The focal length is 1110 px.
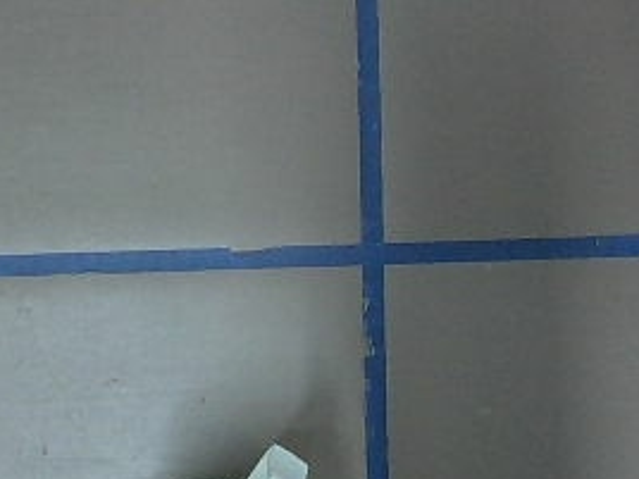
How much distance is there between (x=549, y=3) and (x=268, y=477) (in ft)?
0.796

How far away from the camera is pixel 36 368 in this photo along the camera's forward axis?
1.625 feet

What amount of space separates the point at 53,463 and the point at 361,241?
0.565 ft

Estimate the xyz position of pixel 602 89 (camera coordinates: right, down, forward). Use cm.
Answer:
(12.5, -6.7, 49.8)

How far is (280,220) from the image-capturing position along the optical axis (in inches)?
19.52

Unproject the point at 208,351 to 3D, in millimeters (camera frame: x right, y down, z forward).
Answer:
(-50, 51, 497)

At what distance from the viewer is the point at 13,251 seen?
492mm

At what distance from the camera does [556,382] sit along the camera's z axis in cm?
50.3

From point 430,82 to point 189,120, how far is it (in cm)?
10.8

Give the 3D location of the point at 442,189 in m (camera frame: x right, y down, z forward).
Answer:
(0.055, -0.022, 0.497)

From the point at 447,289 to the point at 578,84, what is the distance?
0.108 m

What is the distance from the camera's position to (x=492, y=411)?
503mm

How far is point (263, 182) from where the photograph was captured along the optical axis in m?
0.495

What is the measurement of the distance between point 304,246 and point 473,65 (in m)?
0.110

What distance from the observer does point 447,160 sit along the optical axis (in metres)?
0.497

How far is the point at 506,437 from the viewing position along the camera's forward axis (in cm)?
50.4

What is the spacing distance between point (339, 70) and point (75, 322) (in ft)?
0.538

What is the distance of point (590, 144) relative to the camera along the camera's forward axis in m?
0.499
